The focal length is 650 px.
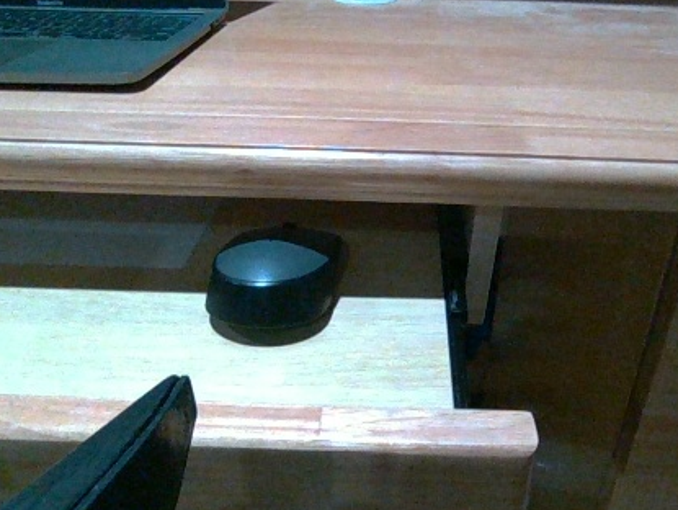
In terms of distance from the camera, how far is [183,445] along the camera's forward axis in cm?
10.4

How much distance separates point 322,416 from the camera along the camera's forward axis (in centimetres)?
23.3

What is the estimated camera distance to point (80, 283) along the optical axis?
35.3cm

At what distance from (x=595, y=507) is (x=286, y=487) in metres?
0.299

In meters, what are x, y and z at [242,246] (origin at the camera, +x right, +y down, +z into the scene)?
(-0.046, -0.004, 0.322)

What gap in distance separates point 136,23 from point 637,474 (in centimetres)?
48.3

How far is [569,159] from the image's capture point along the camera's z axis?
29.1 centimetres

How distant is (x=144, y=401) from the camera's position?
0.091 metres

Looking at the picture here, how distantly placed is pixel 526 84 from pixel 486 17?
0.227 meters

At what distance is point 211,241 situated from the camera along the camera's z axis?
0.386 meters

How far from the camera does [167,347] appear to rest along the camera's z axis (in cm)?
30.7

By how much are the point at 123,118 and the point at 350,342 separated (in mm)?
162

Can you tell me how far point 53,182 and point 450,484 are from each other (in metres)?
0.227

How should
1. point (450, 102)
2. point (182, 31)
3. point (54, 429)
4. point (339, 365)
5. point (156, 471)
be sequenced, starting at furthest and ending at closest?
point (182, 31) → point (450, 102) → point (339, 365) → point (54, 429) → point (156, 471)

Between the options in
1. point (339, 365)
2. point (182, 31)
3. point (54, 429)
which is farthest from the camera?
point (182, 31)

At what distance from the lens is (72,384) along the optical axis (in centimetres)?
28.5

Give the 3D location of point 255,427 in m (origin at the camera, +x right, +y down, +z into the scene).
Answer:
(-0.029, 0.061, 0.232)

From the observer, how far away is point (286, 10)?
0.614 m

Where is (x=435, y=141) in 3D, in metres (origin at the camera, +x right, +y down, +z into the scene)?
(0.046, -0.054, 0.309)

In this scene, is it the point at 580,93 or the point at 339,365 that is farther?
the point at 580,93

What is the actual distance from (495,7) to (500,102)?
12.31 inches

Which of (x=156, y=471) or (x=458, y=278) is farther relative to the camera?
(x=458, y=278)

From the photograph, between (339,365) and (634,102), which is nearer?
(339,365)
